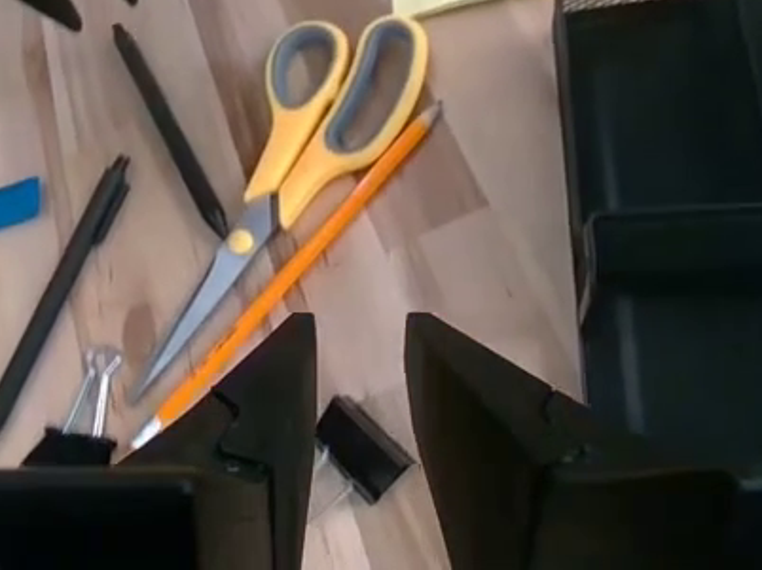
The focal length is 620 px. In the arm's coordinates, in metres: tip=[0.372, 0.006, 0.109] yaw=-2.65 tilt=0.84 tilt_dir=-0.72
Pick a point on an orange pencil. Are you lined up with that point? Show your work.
Orange pencil: pixel (285, 277)
Spot straight below the gripper: (465, 411)
Gap right in the image ≈ -0.063 m
Gap up in the image ≈ 0.053 m
Image right, in the arm's axes = (cos(yaw), sin(yaw)) = (cos(-2.65), sin(-2.65)) = (-0.882, -0.472)
Image up, in the arm's axes = (-sin(yaw), cos(yaw)) = (0.472, -0.882)
Move = gap right · image right + gap up · image up = -0.063 · (-0.882, -0.472) + 0.053 · (0.472, -0.882) = (0.081, -0.017) m
Target = tip + move = (0.372, 0.006) + (0.081, -0.017) = (0.453, -0.011) m
Length of the move = √(0.081² + (-0.017)²) = 0.083 m
Lined up (within 0.02 m)? 0.083 ≥ 0.02, so no
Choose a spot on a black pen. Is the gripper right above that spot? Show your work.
Black pen: pixel (112, 190)
Spot straight below the gripper: (465, 411)
Gap right in the image ≈ -0.148 m
Gap up in the image ≈ 0.104 m
Image right, in the arm's axes = (cos(yaw), sin(yaw)) = (cos(-2.65), sin(-2.65)) = (-0.882, -0.472)
Image up, in the arm's axes = (-sin(yaw), cos(yaw)) = (0.472, -0.882)
Move = gap right · image right + gap up · image up = -0.148 · (-0.882, -0.472) + 0.104 · (0.472, -0.882) = (0.180, -0.022) m
Target = tip + move = (0.372, 0.006) + (0.180, -0.022) = (0.552, -0.016) m
Length of the move = √(0.180² + (-0.022)²) = 0.181 m
Lined up (within 0.02 m)? 0.181 ≥ 0.02, so no
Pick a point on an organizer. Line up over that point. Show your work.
Organizer: pixel (730, 31)
Spot straight below the gripper: (465, 411)
Gap right in the image ≈ 0.103 m
Gap up in the image ≈ 0.120 m
Image right, in the arm's axes = (cos(yaw), sin(yaw)) = (cos(-2.65), sin(-2.65)) = (-0.882, -0.472)
Image up, in the arm's axes = (-sin(yaw), cos(yaw)) = (0.472, -0.882)
Move = gap right · image right + gap up · image up = 0.103 · (-0.882, -0.472) + 0.120 · (0.472, -0.882) = (-0.034, -0.154) m
Target = tip + move = (0.372, 0.006) + (-0.034, -0.154) = (0.338, -0.148) m
Length of the move = √((-0.034)² + (-0.154)²) = 0.158 m
Lined up before the move (within 0.02 m)? 0.158 ≥ 0.02, so no
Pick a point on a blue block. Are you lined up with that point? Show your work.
Blue block: pixel (6, 207)
Spot straight below the gripper: (465, 411)
Gap right in the image ≈ -0.211 m
Gap up in the image ≈ 0.105 m
Image right, in the arm's axes = (cos(yaw), sin(yaw)) = (cos(-2.65), sin(-2.65)) = (-0.882, -0.472)
Image up, in the arm's axes = (-sin(yaw), cos(yaw)) = (0.472, -0.882)
Move = gap right · image right + gap up · image up = -0.211 · (-0.882, -0.472) + 0.105 · (0.472, -0.882) = (0.236, 0.007) m
Target = tip + move = (0.372, 0.006) + (0.236, 0.007) = (0.608, 0.013) m
Length of the move = √(0.236² + 0.007²) = 0.236 m
Lined up (within 0.02 m)? 0.236 ≥ 0.02, so no
